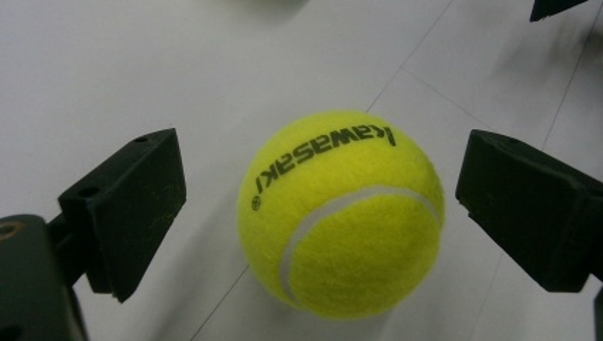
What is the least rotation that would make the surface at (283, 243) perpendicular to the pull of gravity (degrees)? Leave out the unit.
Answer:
49
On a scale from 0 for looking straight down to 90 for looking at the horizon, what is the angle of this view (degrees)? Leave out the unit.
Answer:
25
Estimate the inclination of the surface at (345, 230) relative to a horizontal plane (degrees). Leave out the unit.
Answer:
27
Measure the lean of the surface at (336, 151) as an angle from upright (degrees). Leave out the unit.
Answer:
76
